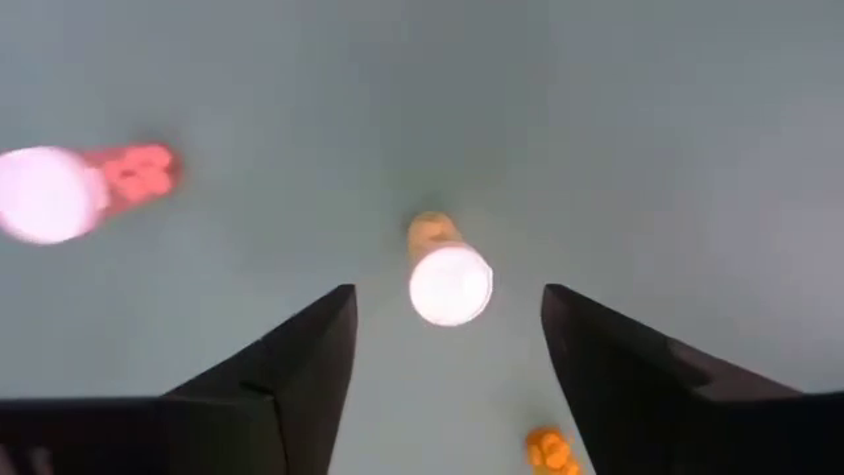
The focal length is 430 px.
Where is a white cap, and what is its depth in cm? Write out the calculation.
Location: (48, 190)
Edges: (50, 147), (50, 243)
Size in the image = 243 − 147 = 96 px
Actual size ≈ 2.7 cm
Distance = focal length × actual size ÷ size in the image = 430 × 2.7 ÷ 96 = 12.1 cm
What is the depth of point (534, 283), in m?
0.192
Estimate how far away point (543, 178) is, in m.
0.181
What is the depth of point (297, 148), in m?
0.177
